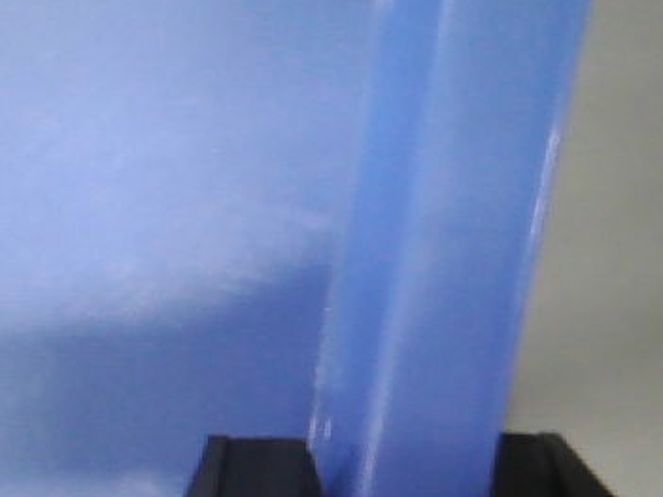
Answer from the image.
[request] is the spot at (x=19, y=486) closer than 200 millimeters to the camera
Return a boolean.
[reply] true
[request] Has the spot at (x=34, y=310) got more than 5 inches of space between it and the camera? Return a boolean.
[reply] true
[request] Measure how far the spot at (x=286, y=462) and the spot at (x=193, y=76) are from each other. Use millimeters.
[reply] 73 millimeters
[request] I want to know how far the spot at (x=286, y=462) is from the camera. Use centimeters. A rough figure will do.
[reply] 10 centimeters
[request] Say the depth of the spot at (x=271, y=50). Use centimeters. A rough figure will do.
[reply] 15 centimeters
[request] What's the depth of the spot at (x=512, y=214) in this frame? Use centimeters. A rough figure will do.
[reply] 9 centimeters
